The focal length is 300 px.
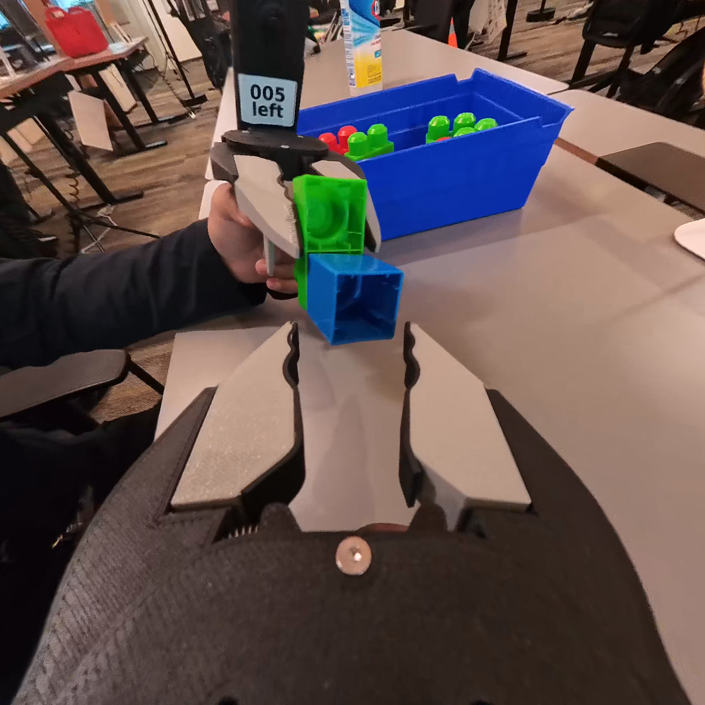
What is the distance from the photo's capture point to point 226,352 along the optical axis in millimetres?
303

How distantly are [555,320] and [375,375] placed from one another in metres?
0.172

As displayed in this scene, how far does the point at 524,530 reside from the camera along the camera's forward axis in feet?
0.187

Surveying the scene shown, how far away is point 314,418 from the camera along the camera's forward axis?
245 mm

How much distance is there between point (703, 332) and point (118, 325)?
548 millimetres

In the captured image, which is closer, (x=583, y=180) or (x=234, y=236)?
(x=234, y=236)

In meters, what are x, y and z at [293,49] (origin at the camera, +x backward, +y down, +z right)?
(-0.193, -0.198, -0.038)

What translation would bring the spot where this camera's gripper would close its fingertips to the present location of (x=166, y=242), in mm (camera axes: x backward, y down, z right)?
(-137, -93, -182)

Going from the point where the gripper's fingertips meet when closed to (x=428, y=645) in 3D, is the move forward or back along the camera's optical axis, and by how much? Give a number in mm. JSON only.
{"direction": "back", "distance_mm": 112}

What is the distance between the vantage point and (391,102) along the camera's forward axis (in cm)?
42.4

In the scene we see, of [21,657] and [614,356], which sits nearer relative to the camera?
[614,356]

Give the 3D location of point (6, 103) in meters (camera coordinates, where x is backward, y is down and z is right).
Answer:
(-1.586, -1.335, -1.857)

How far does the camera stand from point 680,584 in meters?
0.157

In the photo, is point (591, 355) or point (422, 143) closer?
point (591, 355)

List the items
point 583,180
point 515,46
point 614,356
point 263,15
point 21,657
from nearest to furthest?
point 263,15
point 614,356
point 21,657
point 583,180
point 515,46

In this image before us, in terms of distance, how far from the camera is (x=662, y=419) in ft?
0.677

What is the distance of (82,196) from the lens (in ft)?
8.809

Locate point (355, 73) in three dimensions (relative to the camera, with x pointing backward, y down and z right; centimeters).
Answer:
(-71.1, -67.1, 0.8)

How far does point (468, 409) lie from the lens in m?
0.084

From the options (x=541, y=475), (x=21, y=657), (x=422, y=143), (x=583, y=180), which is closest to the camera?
(x=541, y=475)

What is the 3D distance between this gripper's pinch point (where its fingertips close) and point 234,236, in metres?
0.161

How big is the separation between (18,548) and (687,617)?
1.660 feet

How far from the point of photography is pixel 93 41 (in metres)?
2.846

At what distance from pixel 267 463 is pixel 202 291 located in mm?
277

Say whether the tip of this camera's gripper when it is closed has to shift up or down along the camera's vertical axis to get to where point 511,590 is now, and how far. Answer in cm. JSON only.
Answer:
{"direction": "down", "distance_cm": 5.1}

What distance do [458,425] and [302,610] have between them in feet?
0.176

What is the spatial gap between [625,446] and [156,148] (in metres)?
4.561
